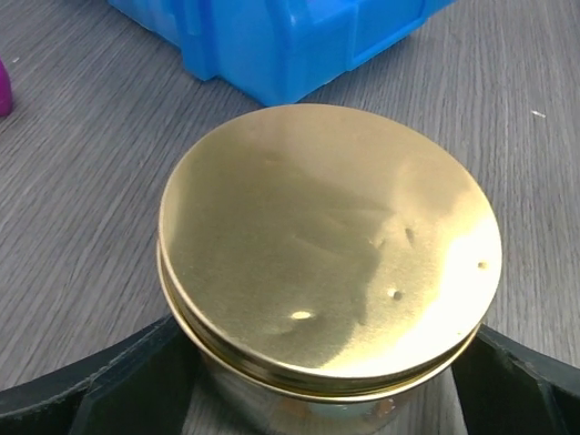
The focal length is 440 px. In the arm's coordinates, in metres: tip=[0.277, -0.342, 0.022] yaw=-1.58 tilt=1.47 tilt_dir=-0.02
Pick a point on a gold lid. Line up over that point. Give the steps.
Gold lid: at (329, 244)
Going straight down, the gripper lands at: (325, 321)
Gap right in the picture ≈ -0.004 m
Gap up in the picture ≈ -0.010 m, after correcting for the viewing angle (in raw pixels, the point is above the landing spot)
Picture right, in the arm's axes = (cos(yaw), sin(yaw)) = (cos(-1.58), sin(-1.58)) = (-0.009, -1.000)
Picture up, in the arm's axes = (-sin(yaw), cos(yaw)) = (1.000, -0.009)
Move = gap right × picture right + gap up × picture up = -0.004 × (-0.009, -1.000) + (-0.010) × (1.000, -0.009) = (-0.010, 0.004) m
Target = tip + move = (0.277, -0.342) + (-0.010, 0.004) = (0.267, -0.338) m
Distance to move = √((-0.010)² + 0.004²) = 0.011 m
Lined up before the move (within 0.02 m)? 0.011 < 0.02, so yes
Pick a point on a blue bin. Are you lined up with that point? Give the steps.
Blue bin: at (278, 49)
Going straight down, the gripper lands at: (325, 321)
Gap right in the picture ≈ -0.022 m
Gap up in the picture ≈ 0.099 m
Picture right, in the arm's axes = (cos(yaw), sin(yaw)) = (cos(-1.58), sin(-1.58)) = (-0.009, -1.000)
Picture up, in the arm's axes = (-sin(yaw), cos(yaw)) = (1.000, -0.009)
Move = gap right × picture right + gap up × picture up = -0.022 × (-0.009, -1.000) + 0.099 × (1.000, -0.009) = (0.099, 0.021) m
Target = tip + move = (0.277, -0.342) + (0.099, 0.021) = (0.376, -0.321) m
Distance to move = √(0.099² + 0.021²) = 0.101 m
Lined up (within 0.02 m)? 0.101 ≥ 0.02, so no
